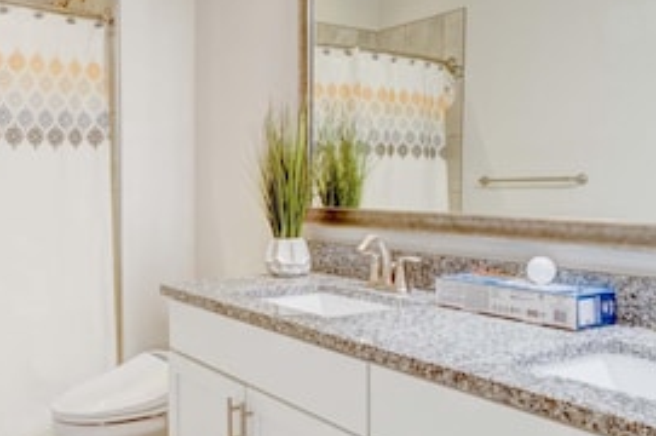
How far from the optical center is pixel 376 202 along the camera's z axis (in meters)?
2.03

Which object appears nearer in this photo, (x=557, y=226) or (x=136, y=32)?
(x=557, y=226)

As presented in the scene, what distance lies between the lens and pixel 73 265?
2.61 meters

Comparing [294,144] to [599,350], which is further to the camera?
[294,144]

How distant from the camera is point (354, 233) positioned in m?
2.11

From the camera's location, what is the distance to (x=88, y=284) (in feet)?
8.65

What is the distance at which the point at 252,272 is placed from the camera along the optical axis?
2.49 metres

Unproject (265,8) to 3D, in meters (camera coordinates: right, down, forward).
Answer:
(-0.22, -0.71, 2.36)

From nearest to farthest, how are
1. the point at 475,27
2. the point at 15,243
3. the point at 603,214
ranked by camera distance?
the point at 603,214, the point at 475,27, the point at 15,243

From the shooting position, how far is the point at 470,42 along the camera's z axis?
5.68ft

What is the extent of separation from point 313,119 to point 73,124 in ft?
3.29

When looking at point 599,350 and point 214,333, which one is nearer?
point 599,350

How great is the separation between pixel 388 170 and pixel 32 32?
1.44m

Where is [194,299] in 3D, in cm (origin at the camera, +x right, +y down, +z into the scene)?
(-33, 20, 174)

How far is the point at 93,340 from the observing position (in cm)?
265

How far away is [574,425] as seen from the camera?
0.91 metres

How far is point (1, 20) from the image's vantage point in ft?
7.93

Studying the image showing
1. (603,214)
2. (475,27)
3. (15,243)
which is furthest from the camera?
(15,243)

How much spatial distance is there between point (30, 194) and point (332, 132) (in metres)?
1.17

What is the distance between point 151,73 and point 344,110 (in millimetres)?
971

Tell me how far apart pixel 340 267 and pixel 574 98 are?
0.87 metres

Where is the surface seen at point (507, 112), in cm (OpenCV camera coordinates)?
(41, -25, 166)

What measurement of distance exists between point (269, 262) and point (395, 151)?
0.49 m
